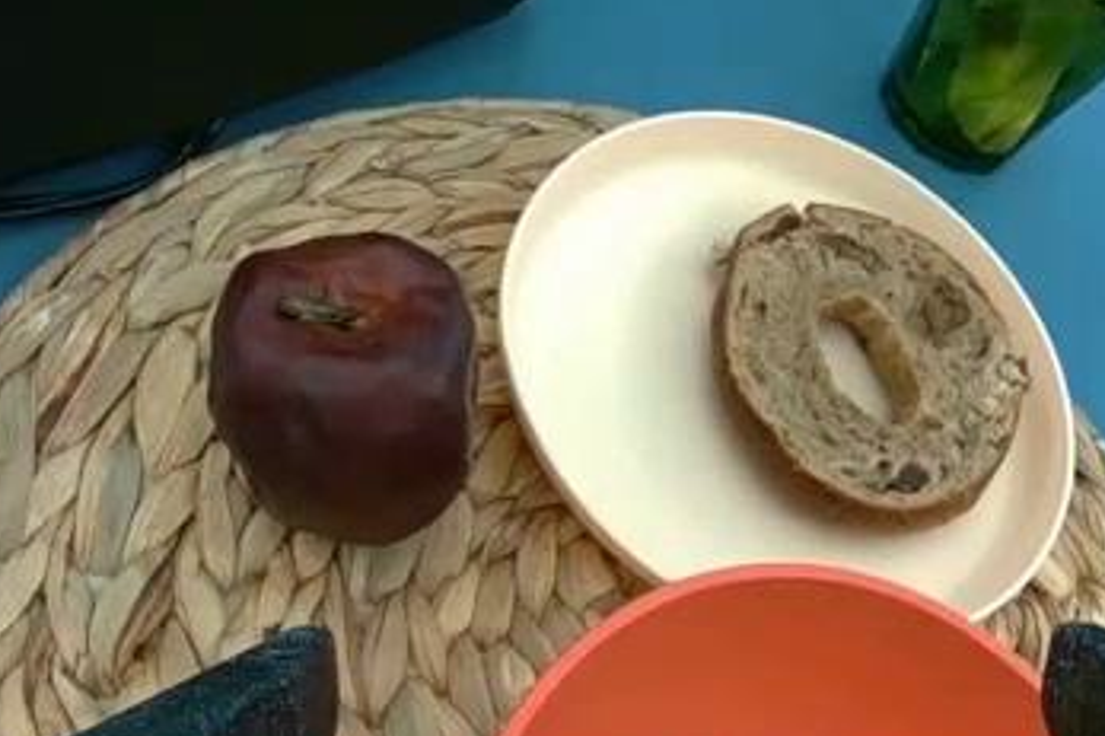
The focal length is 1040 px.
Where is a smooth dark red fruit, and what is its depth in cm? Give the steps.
Position in the image: (345, 326)
Edge pixels: (342, 237), (342, 540)
Apparent size = 540 - 237 = 303 px
Actual size ~ 6.6 cm
Depth = focal length * actual size / apparent size = 1040 * 6.6 / 303 = 22.7 cm
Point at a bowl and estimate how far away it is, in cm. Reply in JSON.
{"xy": [797, 673], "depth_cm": 23.5}
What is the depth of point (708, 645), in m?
0.222
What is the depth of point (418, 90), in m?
0.345
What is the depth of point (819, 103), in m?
0.406
